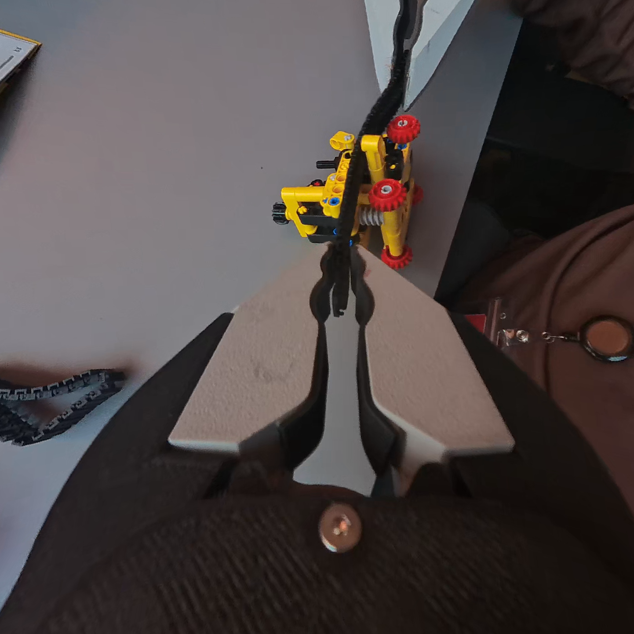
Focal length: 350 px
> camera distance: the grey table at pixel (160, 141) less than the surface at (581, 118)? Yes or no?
Yes
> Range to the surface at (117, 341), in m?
0.200 metres
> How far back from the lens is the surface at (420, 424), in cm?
6.9 centimetres
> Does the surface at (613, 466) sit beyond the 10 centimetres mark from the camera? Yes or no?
Yes
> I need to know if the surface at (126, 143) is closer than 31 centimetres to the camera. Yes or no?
Yes
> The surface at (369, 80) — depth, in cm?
24.3 centimetres
